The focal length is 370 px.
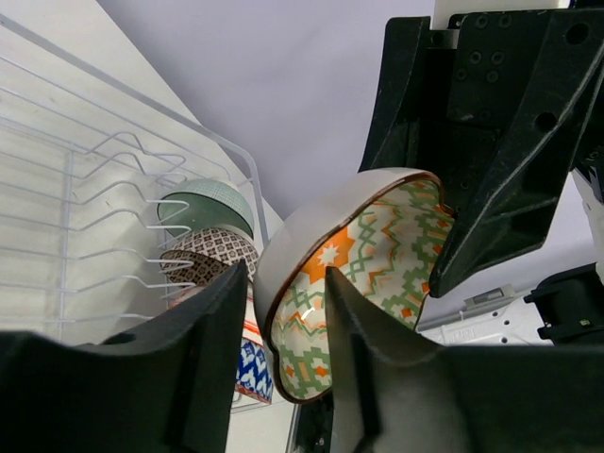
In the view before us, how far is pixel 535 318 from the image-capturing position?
432mm

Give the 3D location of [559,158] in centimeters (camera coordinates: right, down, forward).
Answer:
(11.4, -3.1, 16.2)

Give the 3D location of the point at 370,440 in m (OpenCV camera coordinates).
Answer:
(0.012, 0.037, 0.064)

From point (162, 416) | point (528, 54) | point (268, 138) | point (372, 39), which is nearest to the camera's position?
point (162, 416)

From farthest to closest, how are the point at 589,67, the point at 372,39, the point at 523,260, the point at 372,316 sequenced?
the point at 523,260
the point at 372,39
the point at 589,67
the point at 372,316

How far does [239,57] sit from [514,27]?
51.7cm

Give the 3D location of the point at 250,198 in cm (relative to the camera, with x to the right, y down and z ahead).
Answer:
(-9.0, -5.5, 66.9)

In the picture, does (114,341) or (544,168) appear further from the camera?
(544,168)

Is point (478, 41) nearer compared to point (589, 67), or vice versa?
point (589, 67)

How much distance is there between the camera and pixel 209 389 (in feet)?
0.29

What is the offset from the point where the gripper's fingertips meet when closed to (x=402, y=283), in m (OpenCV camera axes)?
(0.053, 0.008, 0.021)

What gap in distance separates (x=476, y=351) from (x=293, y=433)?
55.3 cm

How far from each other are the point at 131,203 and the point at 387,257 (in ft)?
1.22

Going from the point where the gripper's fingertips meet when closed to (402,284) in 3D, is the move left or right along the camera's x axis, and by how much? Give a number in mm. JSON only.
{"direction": "right", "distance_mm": 53}

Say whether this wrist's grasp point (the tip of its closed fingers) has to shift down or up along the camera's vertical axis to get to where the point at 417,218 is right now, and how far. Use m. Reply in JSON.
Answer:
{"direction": "up", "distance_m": 0.022}

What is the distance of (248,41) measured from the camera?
58.1 cm

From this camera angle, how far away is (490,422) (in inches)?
1.13

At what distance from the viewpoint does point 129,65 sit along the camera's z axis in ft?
1.79

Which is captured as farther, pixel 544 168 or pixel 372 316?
pixel 544 168

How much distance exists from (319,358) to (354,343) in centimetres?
9.0

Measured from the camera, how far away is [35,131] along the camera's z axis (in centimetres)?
38.0

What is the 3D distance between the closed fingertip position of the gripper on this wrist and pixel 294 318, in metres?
0.02

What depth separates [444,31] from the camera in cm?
18.5

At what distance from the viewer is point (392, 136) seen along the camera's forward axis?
0.601 ft

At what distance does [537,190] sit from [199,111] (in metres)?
0.60

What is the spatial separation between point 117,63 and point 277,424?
55.2 centimetres

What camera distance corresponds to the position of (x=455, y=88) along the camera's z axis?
0.601 feet
